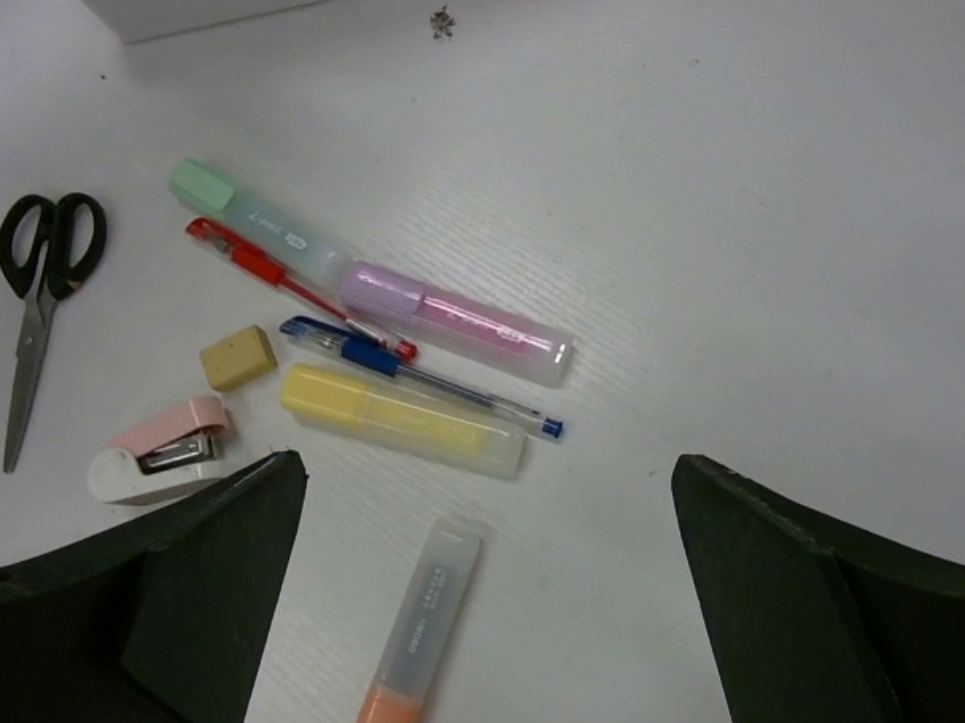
By how much should the gripper move forward to bring its tips level with the beige eraser? Use a full sentence.

In the gripper's forward direction, the gap from the tips to the beige eraser measures 12.7 cm.

By how much should the gripper move forward to bring its tips level with the pink-and-white stapler? Use a full sentence.

In the gripper's forward direction, the gap from the tips to the pink-and-white stapler measures 8.3 cm.

By how much should the gripper move forward to bring its tips level with the red pen @ (x=291, y=286)? Use a full sentence.

In the gripper's forward direction, the gap from the tips to the red pen @ (x=291, y=286) measures 16.2 cm.

By how much should the gripper move forward to bring its tips level with the blue pen @ (x=418, y=375)? Use a full sentence.

In the gripper's forward direction, the gap from the tips to the blue pen @ (x=418, y=375) measures 11.5 cm.

By how much should the gripper move forward to bring its tips level with the green highlighter @ (x=255, y=212)? Use a full sentence.

In the gripper's forward direction, the gap from the tips to the green highlighter @ (x=255, y=212) measures 19.5 cm.

By how much should the gripper move forward to bring its tips level with the pink highlighter @ (x=458, y=321)? Use a full sentence.

In the gripper's forward direction, the gap from the tips to the pink highlighter @ (x=458, y=321) measures 13.0 cm.

how far is the orange highlighter @ (x=410, y=652) away from the gripper tips
Use a full sentence.

The orange highlighter @ (x=410, y=652) lies roughly 15.6 cm from the fingertips.

